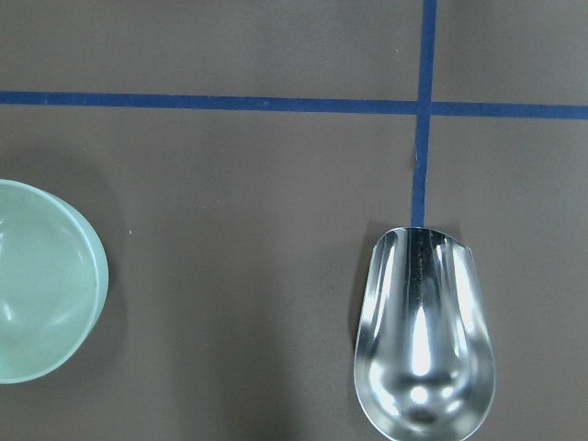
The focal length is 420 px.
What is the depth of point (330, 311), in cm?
33.0
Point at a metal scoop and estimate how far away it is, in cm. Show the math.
Location: (423, 341)
Edges: (356, 333), (489, 333)
Apparent size = 489 - 356 = 133 px
Real size: about 9.6 cm
Depth = focal length * real size / apparent size = 420 * 9.6 / 133 = 30.3 cm
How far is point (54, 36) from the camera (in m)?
0.324
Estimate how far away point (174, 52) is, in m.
0.322
